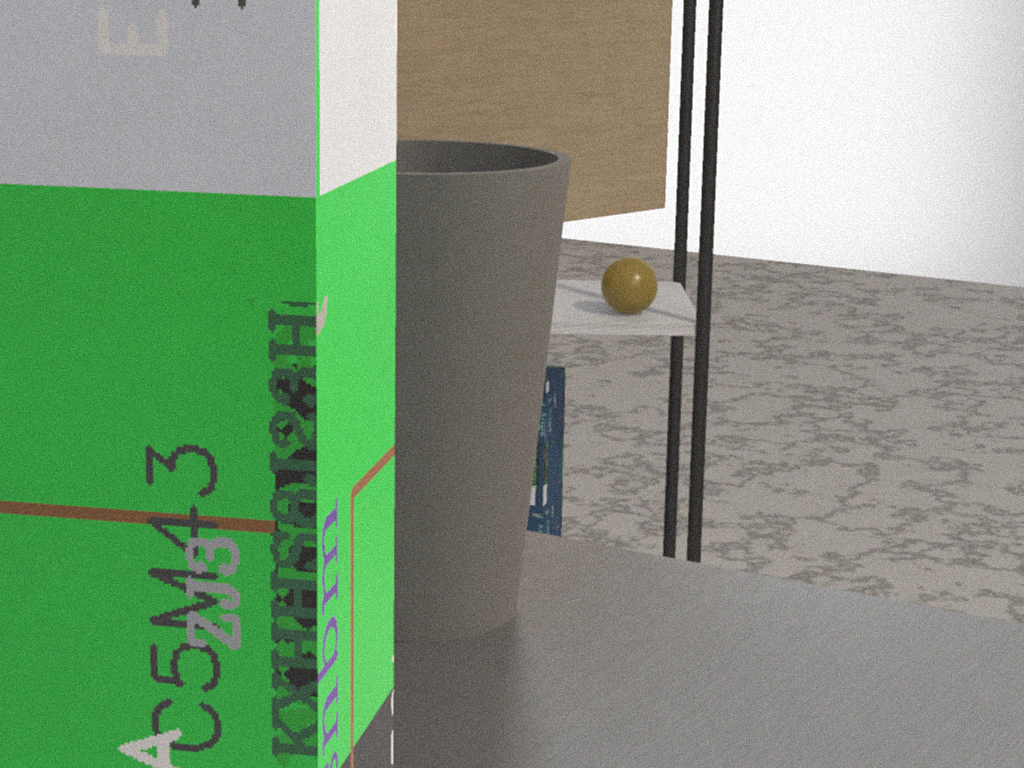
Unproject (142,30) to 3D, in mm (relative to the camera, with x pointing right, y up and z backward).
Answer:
(-40, 39, -220)

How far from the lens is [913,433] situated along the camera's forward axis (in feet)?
11.397

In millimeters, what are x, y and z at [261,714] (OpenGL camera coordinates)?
(-29, -39, -235)

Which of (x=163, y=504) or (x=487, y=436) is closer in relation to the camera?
(x=163, y=504)

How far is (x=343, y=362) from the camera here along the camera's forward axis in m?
0.236

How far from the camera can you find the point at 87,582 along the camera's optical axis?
0.773 ft

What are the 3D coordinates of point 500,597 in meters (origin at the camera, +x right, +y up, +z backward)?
(-0.003, -0.052, -0.486)

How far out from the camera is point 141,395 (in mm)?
229

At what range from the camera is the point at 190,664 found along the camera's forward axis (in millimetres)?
236

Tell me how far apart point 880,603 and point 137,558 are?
312mm

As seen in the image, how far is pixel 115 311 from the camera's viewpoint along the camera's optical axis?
0.747 feet

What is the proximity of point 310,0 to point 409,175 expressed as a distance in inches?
8.94

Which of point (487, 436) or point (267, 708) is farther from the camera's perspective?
point (487, 436)

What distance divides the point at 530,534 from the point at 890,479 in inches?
105.87

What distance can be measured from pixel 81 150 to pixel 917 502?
2.920 m

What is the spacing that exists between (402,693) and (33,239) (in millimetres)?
237

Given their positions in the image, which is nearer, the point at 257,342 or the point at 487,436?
the point at 257,342

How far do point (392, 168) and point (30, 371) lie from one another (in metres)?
0.053

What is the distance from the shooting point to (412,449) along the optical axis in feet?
1.519

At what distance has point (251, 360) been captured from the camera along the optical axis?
226 millimetres

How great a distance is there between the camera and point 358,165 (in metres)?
0.237
